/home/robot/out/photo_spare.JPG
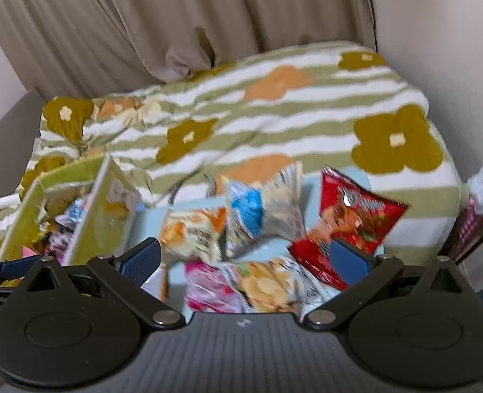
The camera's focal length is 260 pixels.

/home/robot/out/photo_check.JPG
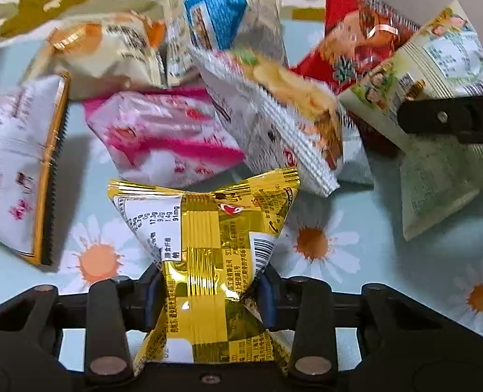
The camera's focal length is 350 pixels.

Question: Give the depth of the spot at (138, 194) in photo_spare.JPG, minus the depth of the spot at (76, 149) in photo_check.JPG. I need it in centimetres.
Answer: 27.4

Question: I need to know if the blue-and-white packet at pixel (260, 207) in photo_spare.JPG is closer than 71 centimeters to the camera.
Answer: Yes.

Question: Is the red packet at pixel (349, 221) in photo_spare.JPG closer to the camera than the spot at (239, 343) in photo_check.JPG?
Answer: No.

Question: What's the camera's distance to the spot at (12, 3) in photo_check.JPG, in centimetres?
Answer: 64.7

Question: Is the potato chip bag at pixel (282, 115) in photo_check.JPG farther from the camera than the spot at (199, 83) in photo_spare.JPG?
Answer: No.

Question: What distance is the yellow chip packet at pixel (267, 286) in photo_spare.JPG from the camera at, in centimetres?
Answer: 25.7

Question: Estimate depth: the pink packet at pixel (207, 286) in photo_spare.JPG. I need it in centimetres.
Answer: 30.9

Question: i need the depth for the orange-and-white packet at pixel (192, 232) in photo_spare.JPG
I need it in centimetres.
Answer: 35.4

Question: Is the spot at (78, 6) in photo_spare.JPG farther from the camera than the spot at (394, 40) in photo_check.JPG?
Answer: Yes.

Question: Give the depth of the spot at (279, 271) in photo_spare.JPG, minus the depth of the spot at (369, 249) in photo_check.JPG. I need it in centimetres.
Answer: 5.6

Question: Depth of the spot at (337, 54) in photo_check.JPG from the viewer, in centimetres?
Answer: 24.7

